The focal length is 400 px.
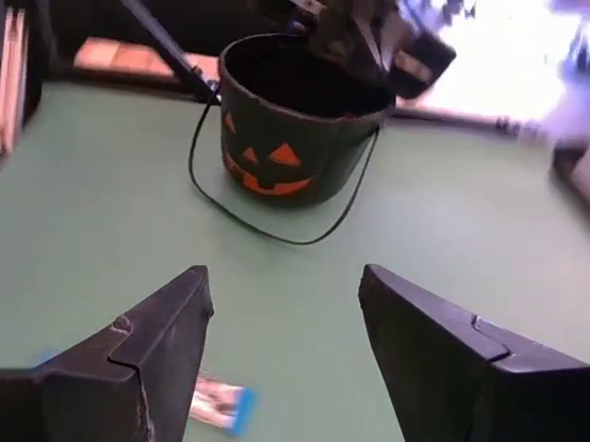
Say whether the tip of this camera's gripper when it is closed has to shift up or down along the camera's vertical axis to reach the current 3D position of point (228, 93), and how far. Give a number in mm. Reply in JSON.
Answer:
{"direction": "up", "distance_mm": 134}

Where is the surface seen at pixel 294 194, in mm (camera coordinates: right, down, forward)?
(-2, -27, 413)

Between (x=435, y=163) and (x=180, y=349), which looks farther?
(x=435, y=163)

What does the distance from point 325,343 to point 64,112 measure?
424 mm

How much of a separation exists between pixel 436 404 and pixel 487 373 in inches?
0.68

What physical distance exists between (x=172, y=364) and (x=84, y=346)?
0.016 m

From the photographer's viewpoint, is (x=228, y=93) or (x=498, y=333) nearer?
(x=498, y=333)

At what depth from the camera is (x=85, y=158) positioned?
1.439 feet

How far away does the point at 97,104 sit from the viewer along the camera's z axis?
51.0 cm

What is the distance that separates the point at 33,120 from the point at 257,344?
0.389m

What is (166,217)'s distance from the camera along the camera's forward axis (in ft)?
1.327

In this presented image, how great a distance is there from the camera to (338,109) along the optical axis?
0.481 m

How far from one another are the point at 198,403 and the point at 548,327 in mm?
342

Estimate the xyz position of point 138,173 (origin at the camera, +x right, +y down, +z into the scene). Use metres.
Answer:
(-0.177, -0.053, 0.440)

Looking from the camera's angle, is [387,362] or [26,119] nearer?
[387,362]

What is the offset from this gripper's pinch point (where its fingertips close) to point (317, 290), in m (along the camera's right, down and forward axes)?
(0.020, 0.047, 0.274)

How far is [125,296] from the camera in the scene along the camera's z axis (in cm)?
33.4

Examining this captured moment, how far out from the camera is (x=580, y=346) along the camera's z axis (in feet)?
1.328

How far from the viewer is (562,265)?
0.481 metres

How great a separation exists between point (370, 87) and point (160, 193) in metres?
0.251

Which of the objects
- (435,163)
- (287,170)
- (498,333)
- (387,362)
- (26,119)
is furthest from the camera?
(435,163)

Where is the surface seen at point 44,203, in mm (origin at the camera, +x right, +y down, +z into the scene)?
(-253, -18, 383)

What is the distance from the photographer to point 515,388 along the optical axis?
2.30 inches

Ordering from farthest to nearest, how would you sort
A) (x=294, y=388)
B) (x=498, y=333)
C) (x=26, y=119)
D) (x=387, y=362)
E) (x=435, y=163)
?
(x=435, y=163) > (x=26, y=119) > (x=294, y=388) > (x=387, y=362) > (x=498, y=333)

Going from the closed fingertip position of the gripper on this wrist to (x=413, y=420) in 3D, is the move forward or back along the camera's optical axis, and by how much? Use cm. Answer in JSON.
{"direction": "back", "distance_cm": 2.5}

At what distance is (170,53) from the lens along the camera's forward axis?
1.569 feet

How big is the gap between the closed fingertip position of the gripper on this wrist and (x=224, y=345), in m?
0.238
